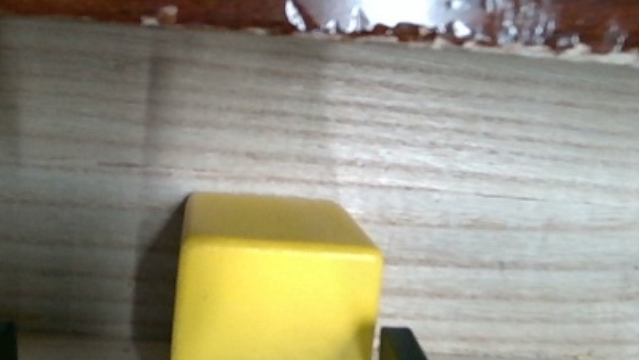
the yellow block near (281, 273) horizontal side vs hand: right
